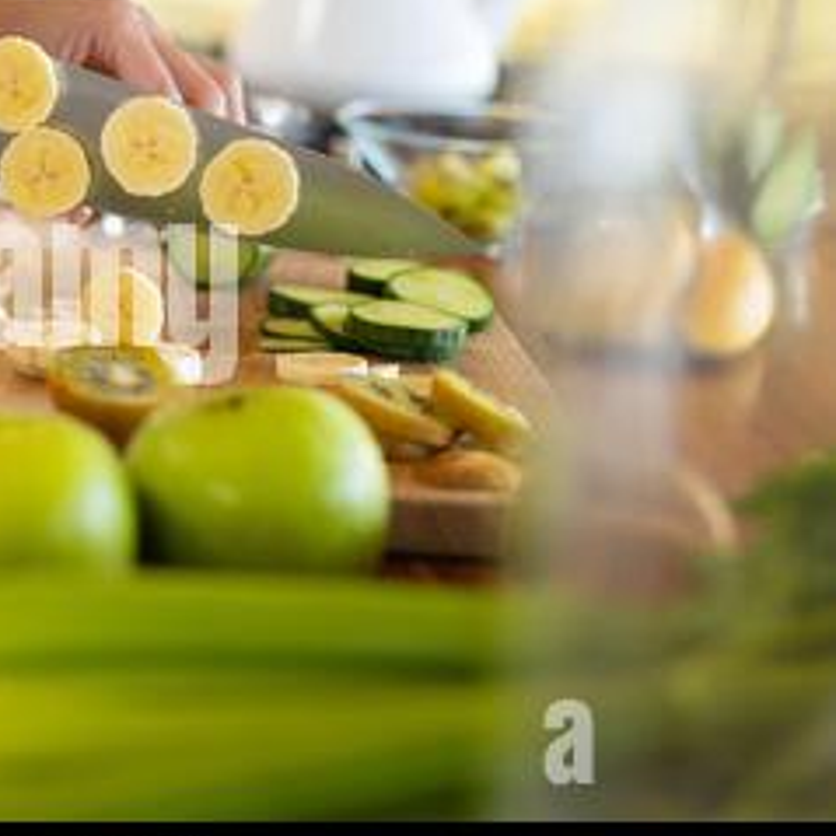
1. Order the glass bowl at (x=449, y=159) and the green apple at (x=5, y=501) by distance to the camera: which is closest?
The green apple.
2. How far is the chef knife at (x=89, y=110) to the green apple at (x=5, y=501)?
0.40 m.
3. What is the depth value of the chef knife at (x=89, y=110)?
1.45 m.
